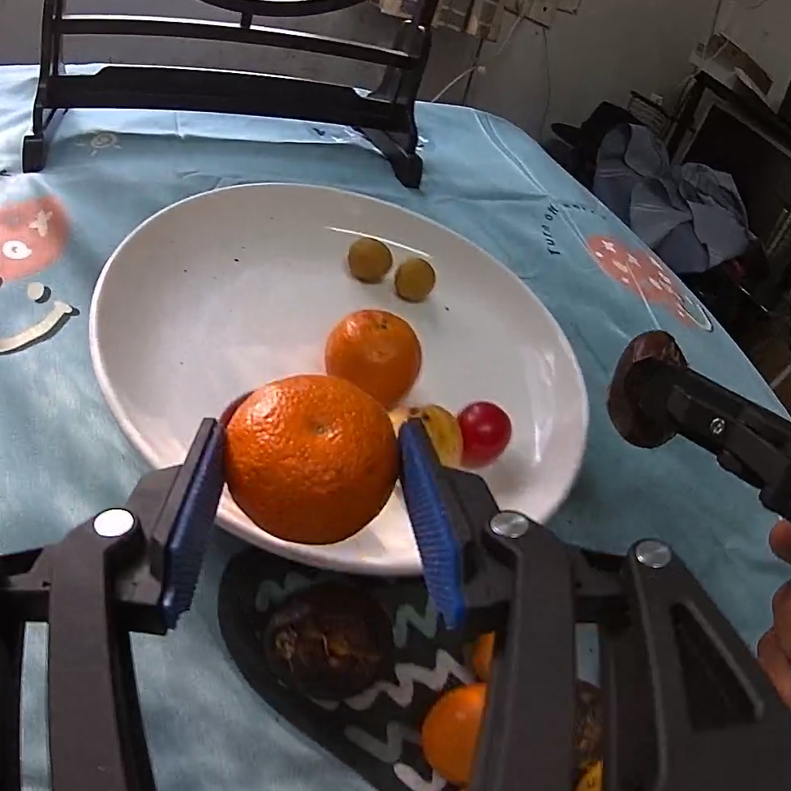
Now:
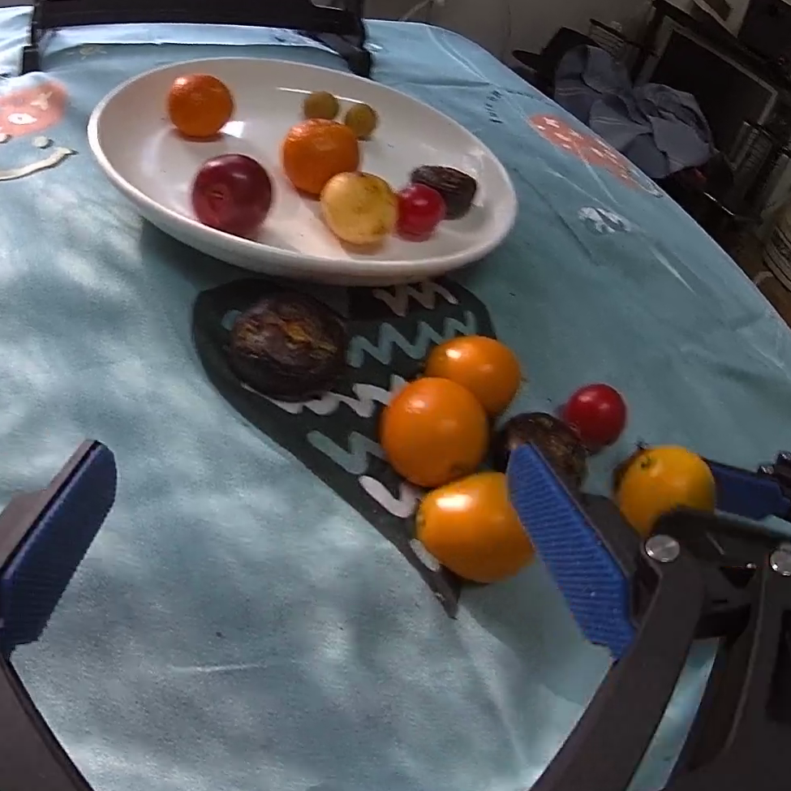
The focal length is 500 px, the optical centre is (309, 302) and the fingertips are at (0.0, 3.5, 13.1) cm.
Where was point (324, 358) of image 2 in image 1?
[368, 667]
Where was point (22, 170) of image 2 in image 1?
[13, 341]
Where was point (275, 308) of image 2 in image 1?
[315, 617]
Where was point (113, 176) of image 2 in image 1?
[114, 405]
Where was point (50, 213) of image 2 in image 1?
[45, 421]
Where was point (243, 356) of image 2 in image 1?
[278, 660]
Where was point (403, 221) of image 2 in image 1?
[466, 449]
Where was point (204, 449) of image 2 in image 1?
[234, 747]
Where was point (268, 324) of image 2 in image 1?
[308, 638]
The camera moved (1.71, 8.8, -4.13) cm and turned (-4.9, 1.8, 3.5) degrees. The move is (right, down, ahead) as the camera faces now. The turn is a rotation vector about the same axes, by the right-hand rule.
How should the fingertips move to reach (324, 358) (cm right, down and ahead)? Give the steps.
Same point in image 1: (368, 667)
Lens distortion: too large to triangulate
Depth by eye ≈ 18.4 cm
Right of the camera = (x - centre x) * depth / focal length = (324 - 309) * 18.4 / 500 = 0.6 cm
Down from the camera = (y - centre y) * depth / focal length = (358 - 302) * 18.4 / 500 = 2.1 cm
Offset = (right, down, depth) - fingertips = (0.6, 2.1, 18.4) - (0.0, 3.5, 13.1) = (0.6, -1.4, 5.3) cm
Between the fingers? no
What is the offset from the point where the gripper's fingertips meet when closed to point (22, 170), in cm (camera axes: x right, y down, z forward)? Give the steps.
Same point in image 1: (13, 341)
Lens distortion: too large to triangulate
Depth by eye ≈ 25.5 cm
Right of the camera ≈ -17.1 cm
Down from the camera ≈ -7.8 cm
Offset = (right, down, depth) - fingertips = (-17.1, -7.8, 25.5) - (0.0, 3.5, 13.1) = (-17.1, -11.3, 12.4) cm
Between the fingers? no
